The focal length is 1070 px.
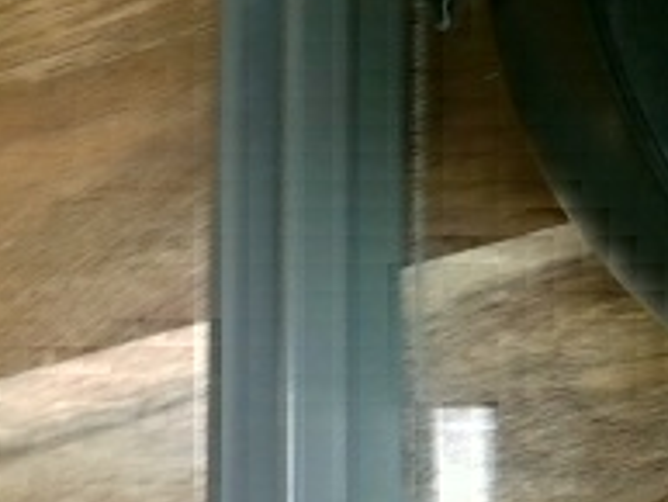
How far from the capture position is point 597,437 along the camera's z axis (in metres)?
0.265

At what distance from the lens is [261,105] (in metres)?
0.258

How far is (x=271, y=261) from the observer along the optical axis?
254mm

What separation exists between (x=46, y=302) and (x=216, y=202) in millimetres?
51

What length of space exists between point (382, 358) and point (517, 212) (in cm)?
7.4

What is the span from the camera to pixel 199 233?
27.0 cm

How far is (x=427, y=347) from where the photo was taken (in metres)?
0.268

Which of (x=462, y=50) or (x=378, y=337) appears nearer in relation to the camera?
(x=378, y=337)

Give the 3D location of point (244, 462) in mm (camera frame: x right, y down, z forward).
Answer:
(-21, 49, 249)

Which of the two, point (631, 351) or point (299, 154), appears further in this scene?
point (631, 351)

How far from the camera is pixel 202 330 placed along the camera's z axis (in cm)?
26.8

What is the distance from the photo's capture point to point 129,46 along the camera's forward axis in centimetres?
27.4

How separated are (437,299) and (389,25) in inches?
3.07

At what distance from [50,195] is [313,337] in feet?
0.329

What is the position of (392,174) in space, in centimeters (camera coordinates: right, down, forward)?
(1.2, -1.5, 21.5)

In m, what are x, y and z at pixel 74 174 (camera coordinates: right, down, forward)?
(-0.067, -0.020, 0.273)

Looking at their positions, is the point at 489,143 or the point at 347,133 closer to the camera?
the point at 347,133

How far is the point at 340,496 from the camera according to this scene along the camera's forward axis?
0.678 feet

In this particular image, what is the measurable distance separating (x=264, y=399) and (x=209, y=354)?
24 mm

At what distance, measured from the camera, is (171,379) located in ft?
0.879

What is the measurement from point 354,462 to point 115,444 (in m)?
0.084
